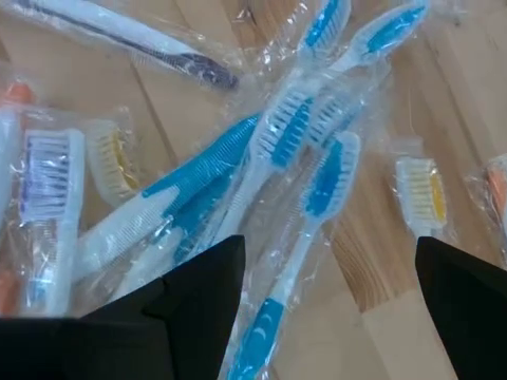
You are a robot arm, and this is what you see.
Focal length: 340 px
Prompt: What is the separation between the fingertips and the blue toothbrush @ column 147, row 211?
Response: 6.9 cm

